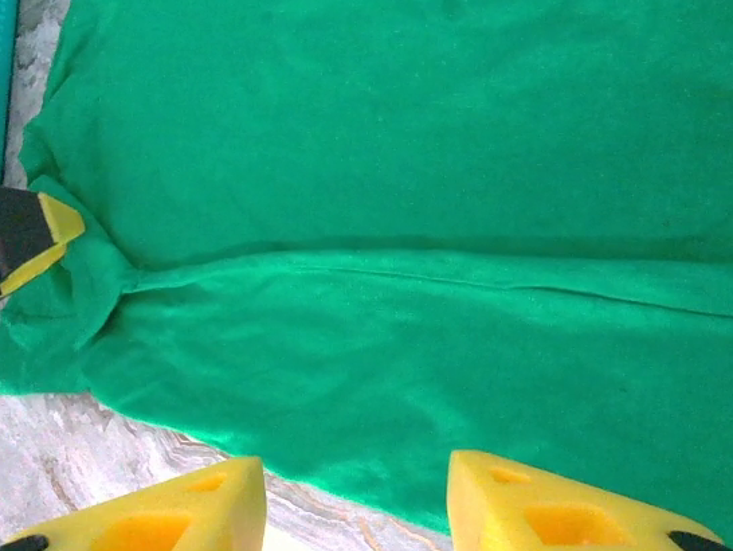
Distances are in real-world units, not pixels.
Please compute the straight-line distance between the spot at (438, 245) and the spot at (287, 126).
11.8 cm
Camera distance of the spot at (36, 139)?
44.1 cm
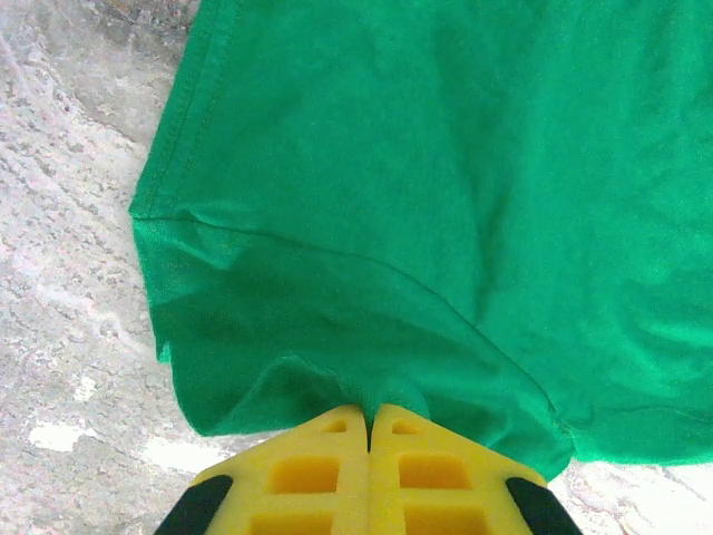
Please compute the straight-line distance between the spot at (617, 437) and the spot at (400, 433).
17.1 cm
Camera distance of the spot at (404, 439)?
7.4 cm
